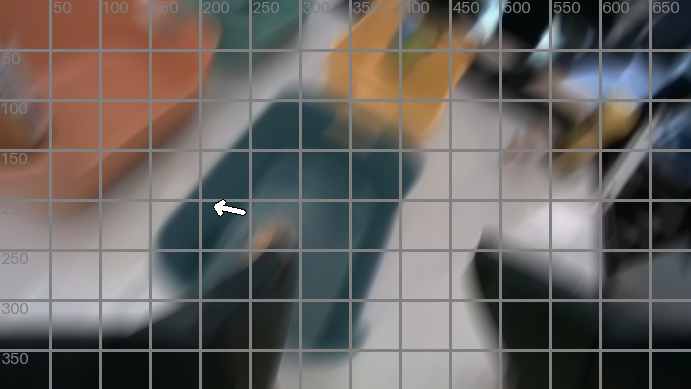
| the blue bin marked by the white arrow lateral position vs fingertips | 0.114 m left |
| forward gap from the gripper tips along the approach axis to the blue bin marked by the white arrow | 0.157 m |
